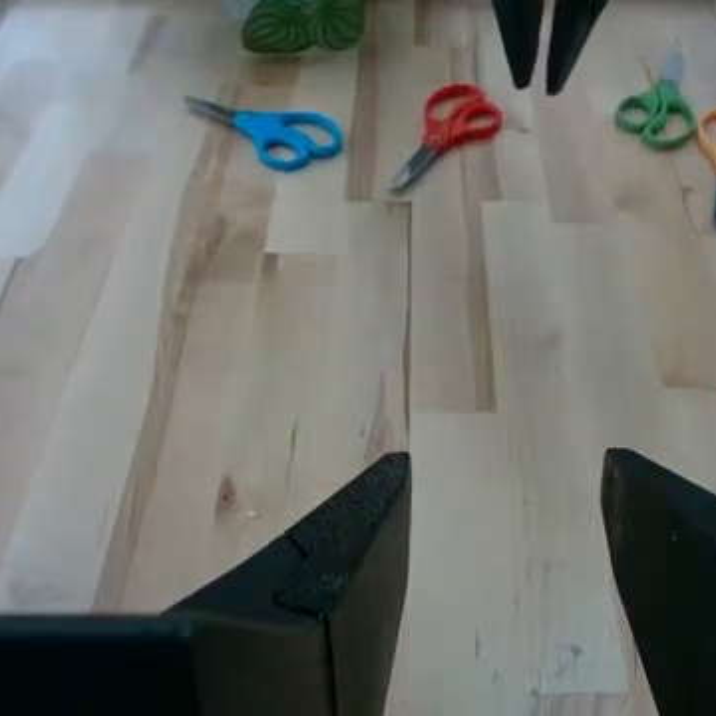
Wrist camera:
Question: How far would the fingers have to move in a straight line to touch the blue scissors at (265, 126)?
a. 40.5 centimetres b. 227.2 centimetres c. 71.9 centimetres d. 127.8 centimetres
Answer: a. 40.5 centimetres

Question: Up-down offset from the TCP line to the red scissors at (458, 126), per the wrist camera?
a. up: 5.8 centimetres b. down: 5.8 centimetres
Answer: a. up: 5.8 centimetres

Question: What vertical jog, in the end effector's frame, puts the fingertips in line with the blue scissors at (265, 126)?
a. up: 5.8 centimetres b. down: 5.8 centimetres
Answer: a. up: 5.8 centimetres

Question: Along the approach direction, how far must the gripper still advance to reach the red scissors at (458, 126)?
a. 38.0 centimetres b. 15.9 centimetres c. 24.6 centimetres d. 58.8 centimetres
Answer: a. 38.0 centimetres

